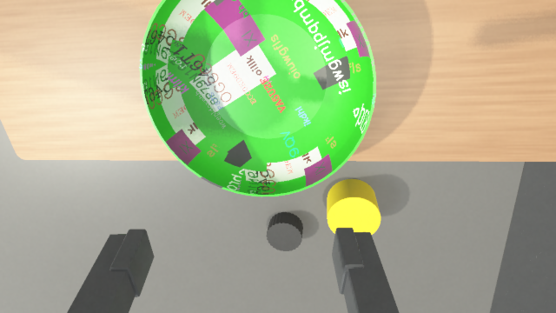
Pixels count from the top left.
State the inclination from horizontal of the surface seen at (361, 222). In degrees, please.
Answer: About 0 degrees
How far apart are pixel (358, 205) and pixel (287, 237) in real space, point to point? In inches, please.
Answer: About 3.4in
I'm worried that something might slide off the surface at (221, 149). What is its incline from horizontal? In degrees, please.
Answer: About 45 degrees
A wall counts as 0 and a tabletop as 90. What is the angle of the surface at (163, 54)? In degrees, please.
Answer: About 28 degrees
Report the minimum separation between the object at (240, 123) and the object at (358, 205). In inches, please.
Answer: About 1.4in
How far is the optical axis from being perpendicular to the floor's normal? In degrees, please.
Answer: About 63 degrees
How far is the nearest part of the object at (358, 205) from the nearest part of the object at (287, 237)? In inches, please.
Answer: About 1.4in
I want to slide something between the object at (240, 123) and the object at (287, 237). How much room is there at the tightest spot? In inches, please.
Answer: About 2.3in
